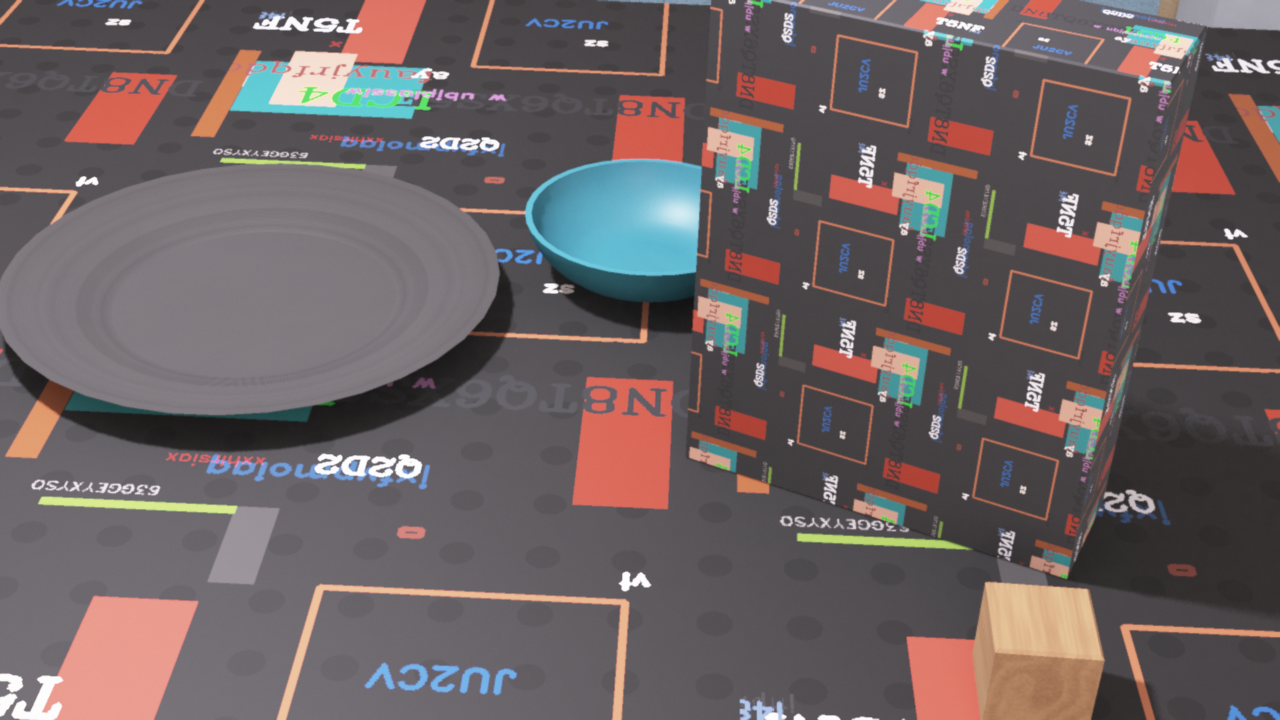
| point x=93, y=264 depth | 82.6 centimeters |
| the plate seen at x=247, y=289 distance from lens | 82.3 centimeters |
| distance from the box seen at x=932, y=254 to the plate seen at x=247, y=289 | 34.8 centimeters |
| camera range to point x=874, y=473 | 68.7 centimeters |
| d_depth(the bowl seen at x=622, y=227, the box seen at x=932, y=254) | 25.2 centimeters |
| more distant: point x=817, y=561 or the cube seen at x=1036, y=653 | point x=817, y=561 |
